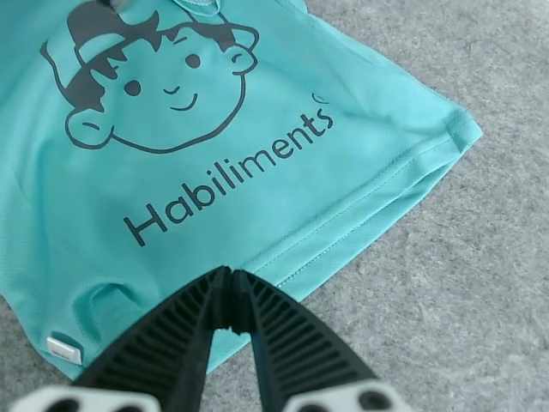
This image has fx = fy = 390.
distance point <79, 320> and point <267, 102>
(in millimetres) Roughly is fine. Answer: The distance of point <79, 320> from point <267, 102> is about 146 millimeters.
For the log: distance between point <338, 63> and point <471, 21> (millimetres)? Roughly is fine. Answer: A straight line from point <338, 63> to point <471, 21> would be 129 millimeters long.
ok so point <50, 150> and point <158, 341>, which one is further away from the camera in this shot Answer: As for point <50, 150> and point <158, 341>, the farther away is point <50, 150>.
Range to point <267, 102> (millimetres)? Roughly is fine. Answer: In this image, the depth of point <267, 102> is roughly 225 millimeters.
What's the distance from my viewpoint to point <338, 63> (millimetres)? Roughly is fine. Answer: The photo places point <338, 63> at a depth of 250 millimeters.
